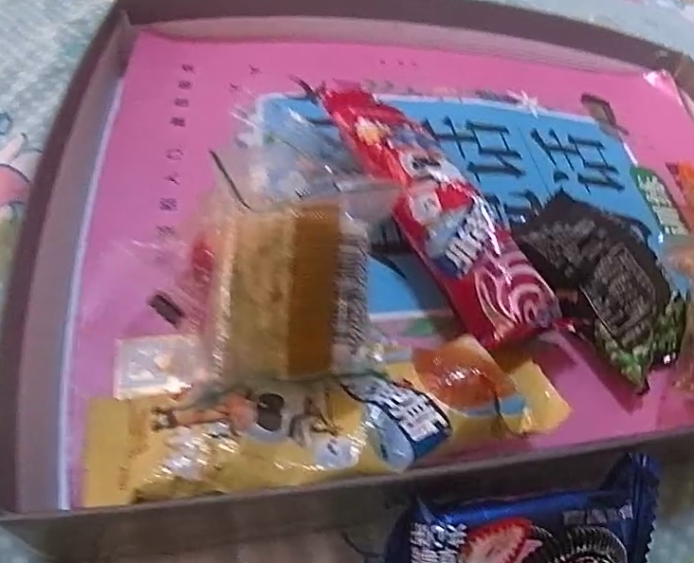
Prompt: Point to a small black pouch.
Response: (608, 283)

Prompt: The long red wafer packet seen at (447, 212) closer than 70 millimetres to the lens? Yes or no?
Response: No.

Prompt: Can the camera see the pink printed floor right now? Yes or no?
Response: Yes.

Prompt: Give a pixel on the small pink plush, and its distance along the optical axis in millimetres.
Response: There isn't a small pink plush in this view.

